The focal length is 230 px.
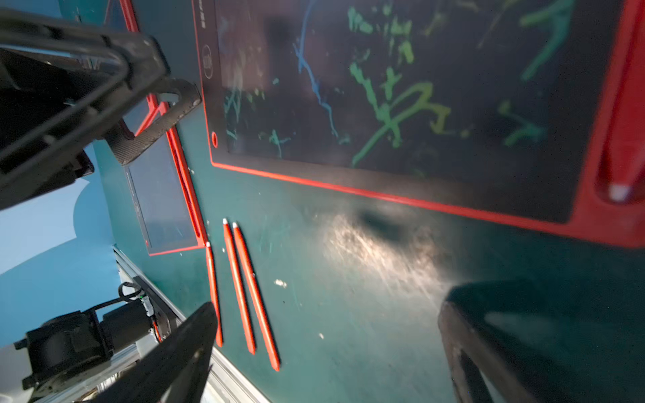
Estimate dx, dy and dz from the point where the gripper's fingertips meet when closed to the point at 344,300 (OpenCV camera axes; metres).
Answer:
(0.012, 0.010, 0.036)

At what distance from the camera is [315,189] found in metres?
0.13

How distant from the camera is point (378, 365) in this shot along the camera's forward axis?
4.92 inches

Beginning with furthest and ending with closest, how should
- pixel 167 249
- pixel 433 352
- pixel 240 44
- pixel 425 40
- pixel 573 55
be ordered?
pixel 167 249
pixel 240 44
pixel 433 352
pixel 425 40
pixel 573 55

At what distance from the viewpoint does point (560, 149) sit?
0.218ft

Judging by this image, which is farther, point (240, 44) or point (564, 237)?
point (240, 44)

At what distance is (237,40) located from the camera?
0.14m

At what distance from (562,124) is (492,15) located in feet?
0.12

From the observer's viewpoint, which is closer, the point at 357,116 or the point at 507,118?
the point at 507,118

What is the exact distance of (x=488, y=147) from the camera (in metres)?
0.08

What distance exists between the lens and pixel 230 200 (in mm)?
188

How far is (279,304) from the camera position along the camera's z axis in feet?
0.57

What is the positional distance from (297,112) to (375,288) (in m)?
0.10

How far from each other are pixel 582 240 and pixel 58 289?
35.03 inches

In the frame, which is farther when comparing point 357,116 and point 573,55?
point 357,116

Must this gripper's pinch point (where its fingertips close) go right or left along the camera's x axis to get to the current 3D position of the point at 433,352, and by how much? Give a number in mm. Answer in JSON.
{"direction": "right", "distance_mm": 50}

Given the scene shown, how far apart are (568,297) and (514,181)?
38 mm

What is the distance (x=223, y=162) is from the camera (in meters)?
0.18

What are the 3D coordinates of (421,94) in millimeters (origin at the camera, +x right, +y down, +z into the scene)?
(37, -33, 86)

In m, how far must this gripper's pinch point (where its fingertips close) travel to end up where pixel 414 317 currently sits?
0.04

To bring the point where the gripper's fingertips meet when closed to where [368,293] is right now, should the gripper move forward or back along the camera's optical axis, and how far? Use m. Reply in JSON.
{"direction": "forward", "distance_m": 0.025}

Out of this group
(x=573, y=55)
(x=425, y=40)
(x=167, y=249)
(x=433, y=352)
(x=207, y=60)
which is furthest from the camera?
(x=167, y=249)

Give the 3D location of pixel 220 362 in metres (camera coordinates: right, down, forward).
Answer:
(-0.121, 0.192, 0.268)

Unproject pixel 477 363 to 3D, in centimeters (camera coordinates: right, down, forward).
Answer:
(5.1, 5.4, 7.5)

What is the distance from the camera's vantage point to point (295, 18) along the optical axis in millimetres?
114

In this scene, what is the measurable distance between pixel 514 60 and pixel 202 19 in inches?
7.56

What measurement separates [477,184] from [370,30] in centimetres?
7.0
